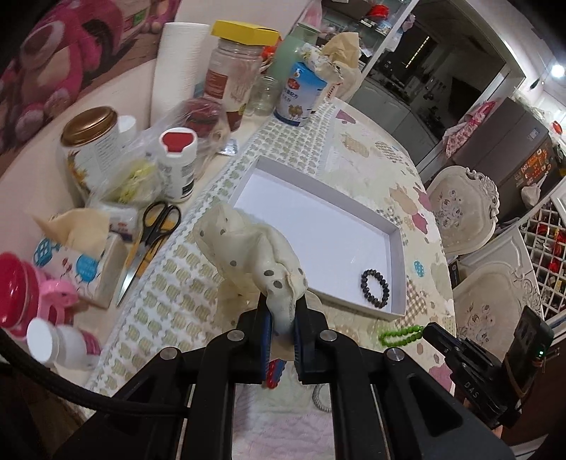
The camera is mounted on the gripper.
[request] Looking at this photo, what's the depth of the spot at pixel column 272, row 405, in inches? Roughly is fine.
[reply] roughly 8 in
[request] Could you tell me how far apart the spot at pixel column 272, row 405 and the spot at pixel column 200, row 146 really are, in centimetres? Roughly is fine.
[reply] roughly 41 cm
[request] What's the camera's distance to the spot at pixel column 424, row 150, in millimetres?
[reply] roughly 2065 mm
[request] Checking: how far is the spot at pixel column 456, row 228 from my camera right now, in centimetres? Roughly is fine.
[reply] roughly 77 cm
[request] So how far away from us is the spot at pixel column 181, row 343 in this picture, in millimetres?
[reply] roughly 216 mm
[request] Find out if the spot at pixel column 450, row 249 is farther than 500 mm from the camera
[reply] yes
